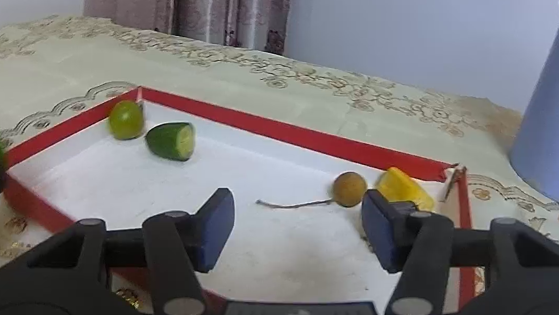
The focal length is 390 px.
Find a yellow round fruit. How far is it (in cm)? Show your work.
Location: (349, 186)
Edge pixels: (340, 205), (356, 173)
Span in pixels = √((356 - 340)² + (205 - 173)²) = 36 px
Real span ≈ 2.7 cm
Depth = focal length × real span / span in pixels = 390 × 2.7 / 36 = 29.2 cm
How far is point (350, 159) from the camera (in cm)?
32.9
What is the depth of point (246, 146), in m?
0.35
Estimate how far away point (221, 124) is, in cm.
35.7
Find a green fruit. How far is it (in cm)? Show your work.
Location: (172, 141)
Edge pixels: (170, 123), (170, 159)
Span in pixels = 159 - 123 = 36 px
Real span ≈ 3.0 cm
Depth = focal length × real span / span in pixels = 390 × 3.0 / 36 = 32.5 cm
